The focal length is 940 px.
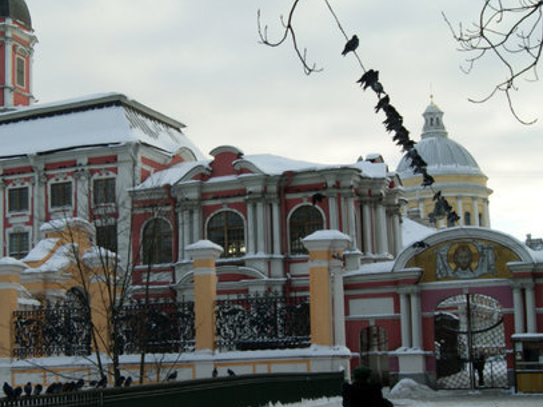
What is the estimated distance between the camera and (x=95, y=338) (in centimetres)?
2325

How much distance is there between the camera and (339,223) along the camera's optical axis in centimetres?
4066

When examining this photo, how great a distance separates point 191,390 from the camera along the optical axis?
16.9 metres

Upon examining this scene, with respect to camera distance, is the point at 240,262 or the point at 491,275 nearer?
the point at 491,275

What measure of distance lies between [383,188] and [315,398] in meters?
21.3

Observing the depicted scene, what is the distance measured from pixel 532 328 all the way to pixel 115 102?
87.2 feet

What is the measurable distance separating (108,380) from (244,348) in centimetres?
359

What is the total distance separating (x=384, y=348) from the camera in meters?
31.0

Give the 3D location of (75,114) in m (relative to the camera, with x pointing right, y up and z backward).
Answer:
(-10.51, 4.79, -49.77)

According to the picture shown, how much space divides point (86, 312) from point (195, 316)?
2823 millimetres

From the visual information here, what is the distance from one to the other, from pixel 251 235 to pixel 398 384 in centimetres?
1473

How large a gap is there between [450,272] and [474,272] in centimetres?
76

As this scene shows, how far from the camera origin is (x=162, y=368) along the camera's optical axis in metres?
23.2

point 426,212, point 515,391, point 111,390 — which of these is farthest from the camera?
point 426,212

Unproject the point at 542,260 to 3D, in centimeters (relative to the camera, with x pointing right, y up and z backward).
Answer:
(870, -187, -3083)

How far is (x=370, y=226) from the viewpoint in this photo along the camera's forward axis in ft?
139

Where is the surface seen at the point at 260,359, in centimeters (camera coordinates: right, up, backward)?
(-27, -391, -2332)

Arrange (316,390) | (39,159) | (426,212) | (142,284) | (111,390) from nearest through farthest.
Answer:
(111,390), (316,390), (142,284), (39,159), (426,212)

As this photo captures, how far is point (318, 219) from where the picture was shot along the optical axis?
1612 inches

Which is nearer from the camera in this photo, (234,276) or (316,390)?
(316,390)

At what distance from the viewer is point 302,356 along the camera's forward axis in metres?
23.6

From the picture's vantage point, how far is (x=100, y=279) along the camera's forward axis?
84.1 feet

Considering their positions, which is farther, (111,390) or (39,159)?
(39,159)
